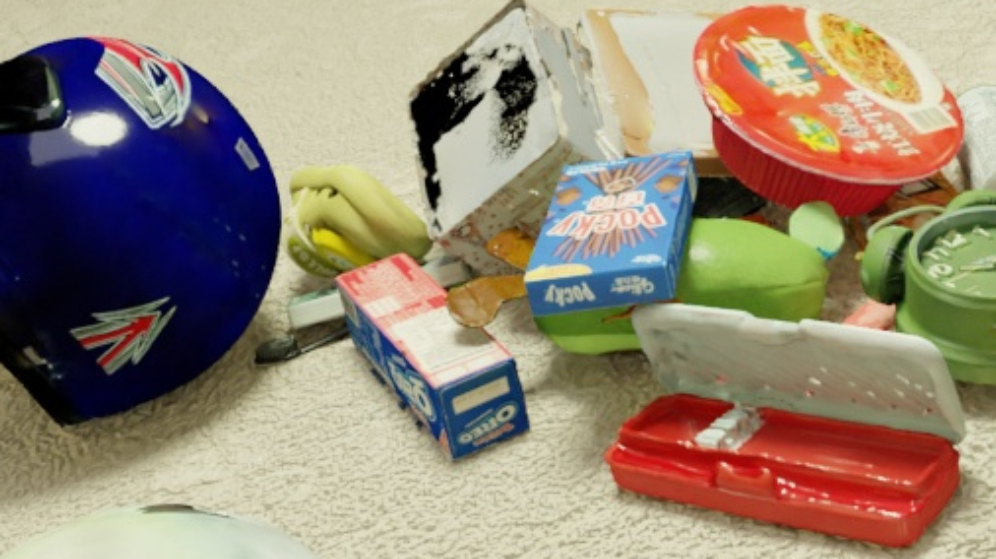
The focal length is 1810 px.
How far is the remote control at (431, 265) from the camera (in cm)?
130.5
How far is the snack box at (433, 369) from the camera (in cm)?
118.0
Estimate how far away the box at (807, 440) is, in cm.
99.1
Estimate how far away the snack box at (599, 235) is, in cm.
109.3
